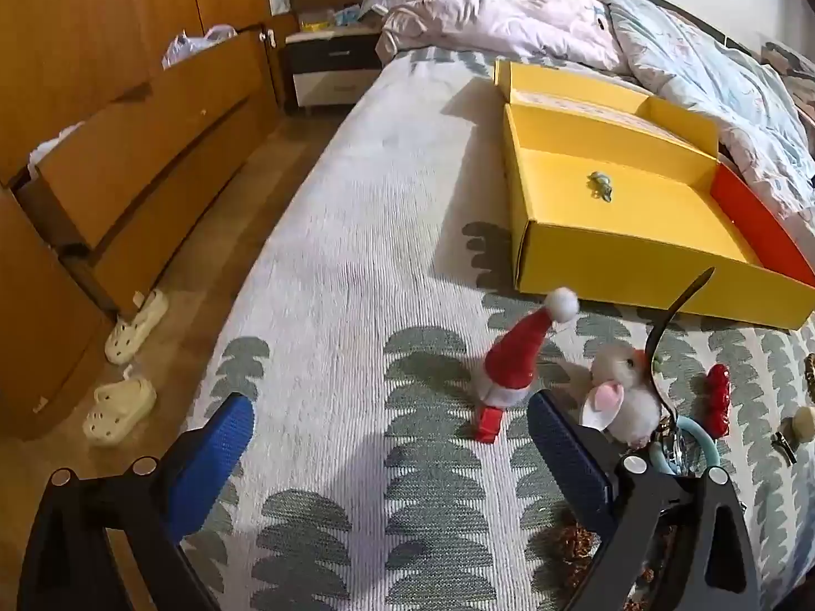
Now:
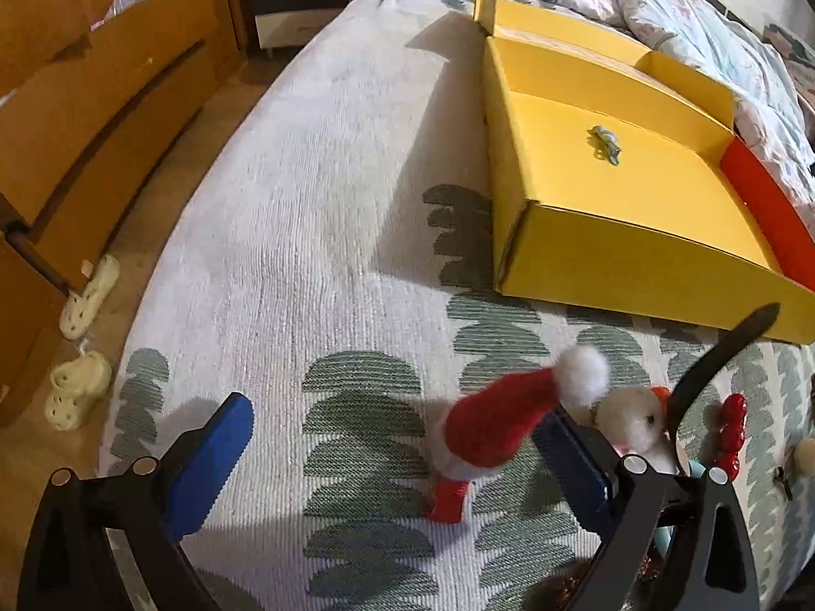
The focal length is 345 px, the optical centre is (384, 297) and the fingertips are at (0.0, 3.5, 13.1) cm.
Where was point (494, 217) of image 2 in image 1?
[513, 242]
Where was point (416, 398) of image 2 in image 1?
[463, 356]
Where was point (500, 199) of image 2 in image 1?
[515, 228]
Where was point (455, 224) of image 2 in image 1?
[486, 248]
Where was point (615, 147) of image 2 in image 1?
[608, 187]
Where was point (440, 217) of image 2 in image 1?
[475, 244]
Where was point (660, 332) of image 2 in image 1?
[646, 321]
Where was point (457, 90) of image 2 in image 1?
[483, 150]
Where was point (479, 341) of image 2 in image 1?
[505, 322]
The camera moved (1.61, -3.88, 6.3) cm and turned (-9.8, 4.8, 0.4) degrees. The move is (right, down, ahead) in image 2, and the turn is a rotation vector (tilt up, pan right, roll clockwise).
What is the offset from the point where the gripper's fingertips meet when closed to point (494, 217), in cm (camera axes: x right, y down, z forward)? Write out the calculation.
In image 1: (513, 242)
Lens distortion: small
Corrected for the turn = (513, 242) rotated by (9.8, -4.8, -0.4) degrees = (485, 181)
Parallax in y = 181 - 217 = -36 px
Pixels from centre = 181 - 297 = -116 px
Depth = (focal length * move down - pixels from centre * move ahead) / parallax = (345 * (-3.88) - (-116) * 6.3) / (-36) = (-1338.6 - (-730.8)) / (-36) = -607.8 / (-36) = 16.9 cm
Right of the camera ~ 5.7 cm
Down from the camera ~ -4.1 cm
Offset = (right, down, depth) - fingertips = (5.7, -4.1, 16.9) - (0.0, 3.5, 13.1) = (5.7, -7.6, 3.8) cm
Between the fingers? no
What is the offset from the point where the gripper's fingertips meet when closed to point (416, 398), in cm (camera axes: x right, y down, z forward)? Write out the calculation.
In image 1: (463, 356)
Lens distortion: small
Corrected for the turn = (463, 356) rotated by (9.8, -4.8, -0.4) degrees = (432, 296)
Parallax in y = 296 - 398 = -102 px
Pixels from centre = 296 - 297 = -1 px
Depth = (focal length * move down - pixels from centre * move ahead) / parallax = (345 * (-3.88) - (-1) * 6.3) / (-102) = (-1338.6 - (-6.3)) / (-102) = -1332.3 / (-102) = 13.1 cm
Right of the camera = (x - centre x) * depth / focal length = (416 - 384) * 13.1 / 345 = 1.2 cm
Down from the camera = (y - centre y) * depth / focal length = (398 - 297) * 13.1 / 345 = 3.8 cm
Offset = (right, down, depth) - fingertips = (1.2, 3.8, 13.1) - (0.0, 3.5, 13.1) = (1.2, 0.3, 0.0) cm
Between the fingers? yes
